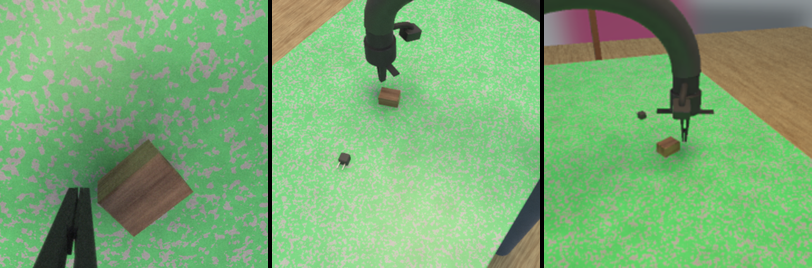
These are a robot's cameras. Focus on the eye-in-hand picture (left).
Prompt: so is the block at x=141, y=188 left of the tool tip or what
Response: No

